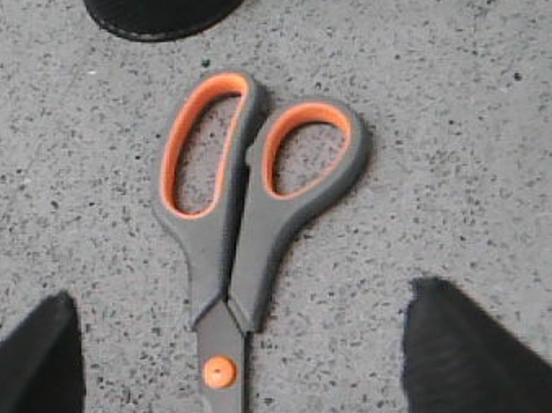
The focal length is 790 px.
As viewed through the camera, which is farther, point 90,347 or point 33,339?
point 90,347

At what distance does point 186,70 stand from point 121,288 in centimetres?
10.0

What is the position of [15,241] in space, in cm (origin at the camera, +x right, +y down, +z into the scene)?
(-9.8, 1.3, 29.9)

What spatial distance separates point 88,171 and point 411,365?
0.22 m

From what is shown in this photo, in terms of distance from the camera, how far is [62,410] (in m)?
0.10

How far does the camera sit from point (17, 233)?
0.30 meters

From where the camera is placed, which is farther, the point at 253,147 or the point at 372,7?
the point at 372,7

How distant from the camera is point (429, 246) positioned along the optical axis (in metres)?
0.27

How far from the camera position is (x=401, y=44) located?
32.2 cm

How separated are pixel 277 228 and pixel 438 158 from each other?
0.07 m

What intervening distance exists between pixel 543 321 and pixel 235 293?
0.10 m

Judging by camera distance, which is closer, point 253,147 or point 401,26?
point 253,147

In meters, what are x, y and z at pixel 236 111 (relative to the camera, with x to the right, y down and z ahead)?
(-0.015, -0.036, 0.300)

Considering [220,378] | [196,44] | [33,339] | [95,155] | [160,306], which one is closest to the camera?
[33,339]

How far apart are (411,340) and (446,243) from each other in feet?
0.54

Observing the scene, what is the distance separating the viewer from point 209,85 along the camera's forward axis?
1.015 ft

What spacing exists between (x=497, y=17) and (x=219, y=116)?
120mm

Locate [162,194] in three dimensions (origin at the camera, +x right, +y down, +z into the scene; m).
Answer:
(-0.041, -0.004, 0.288)

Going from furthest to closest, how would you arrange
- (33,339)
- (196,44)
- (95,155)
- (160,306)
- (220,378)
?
(196,44) → (95,155) → (160,306) → (220,378) → (33,339)

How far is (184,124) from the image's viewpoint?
305 mm

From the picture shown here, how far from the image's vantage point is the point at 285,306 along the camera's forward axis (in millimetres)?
271

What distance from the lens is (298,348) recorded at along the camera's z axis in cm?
26.3

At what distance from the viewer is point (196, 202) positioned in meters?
0.30
